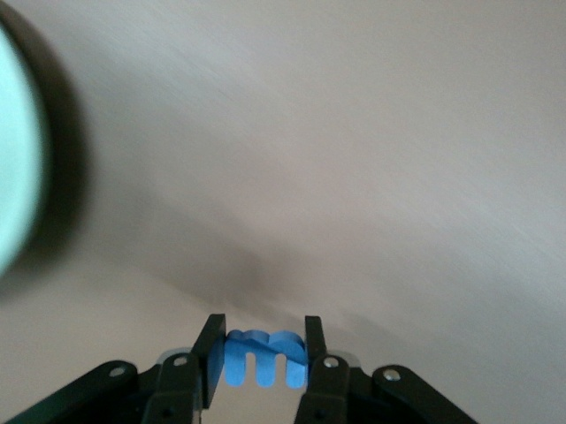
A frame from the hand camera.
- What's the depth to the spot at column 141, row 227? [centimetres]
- 20.3 cm
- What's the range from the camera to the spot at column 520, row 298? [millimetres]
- 191 mm
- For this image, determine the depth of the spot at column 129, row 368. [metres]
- 0.111 m
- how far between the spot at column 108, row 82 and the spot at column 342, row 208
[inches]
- 5.9 in
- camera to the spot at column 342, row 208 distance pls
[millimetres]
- 191 mm
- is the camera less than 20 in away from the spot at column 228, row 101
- yes
